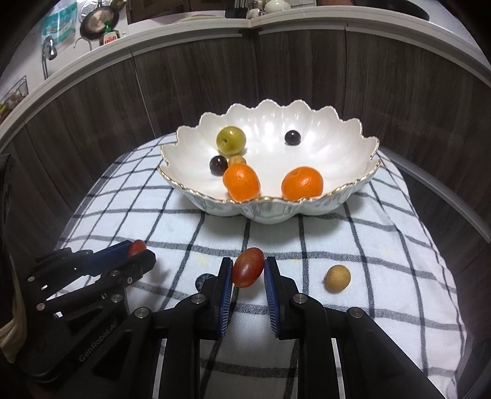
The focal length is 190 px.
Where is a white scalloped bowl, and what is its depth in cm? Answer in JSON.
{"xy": [333, 146], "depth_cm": 26.5}
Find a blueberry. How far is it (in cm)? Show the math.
Pixel: (218, 164)
Opposite edges: (212, 173), (223, 156)
Size in pixels = √((223 − 212)² + (173 − 156)²) = 20 px
True size ≈ 2.8 cm
Distance = focal length × true size / size in pixels = 190 × 2.8 / 20 = 26.6 cm
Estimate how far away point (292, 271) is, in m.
0.161
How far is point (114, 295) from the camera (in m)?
0.079
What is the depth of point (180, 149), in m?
0.253
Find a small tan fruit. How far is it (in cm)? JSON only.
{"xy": [336, 280], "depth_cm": 13.2}
